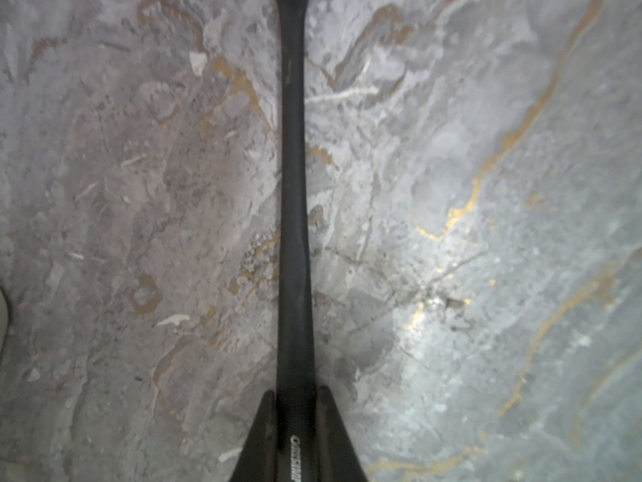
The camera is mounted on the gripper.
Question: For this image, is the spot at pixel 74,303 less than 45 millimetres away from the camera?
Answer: No

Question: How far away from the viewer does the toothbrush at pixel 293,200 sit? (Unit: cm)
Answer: About 8.2 centimetres

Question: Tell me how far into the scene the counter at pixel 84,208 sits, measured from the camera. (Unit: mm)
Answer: About 85 millimetres

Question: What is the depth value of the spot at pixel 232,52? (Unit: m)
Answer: About 0.078 metres

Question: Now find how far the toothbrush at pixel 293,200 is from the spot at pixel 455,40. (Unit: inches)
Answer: About 2.4 inches

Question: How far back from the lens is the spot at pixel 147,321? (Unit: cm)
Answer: About 9.1 centimetres

